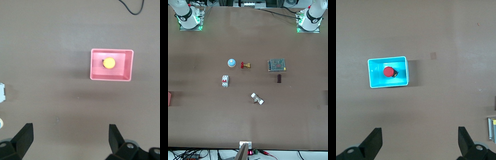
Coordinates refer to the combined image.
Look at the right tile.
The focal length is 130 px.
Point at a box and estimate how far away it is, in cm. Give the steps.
Position in the image: (374, 75)
Edges: (368, 74), (408, 70)
Size in pixels = √((408 − 368)² + (74 − 70)²) = 40 px
Physical size ≈ 14.9 cm
Distance from the camera = focal length × physical size / size in pixels = 130 × 14.9 / 40 = 48.4 cm
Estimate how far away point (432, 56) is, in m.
0.545
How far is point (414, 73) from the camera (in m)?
0.549
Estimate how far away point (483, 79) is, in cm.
54.6
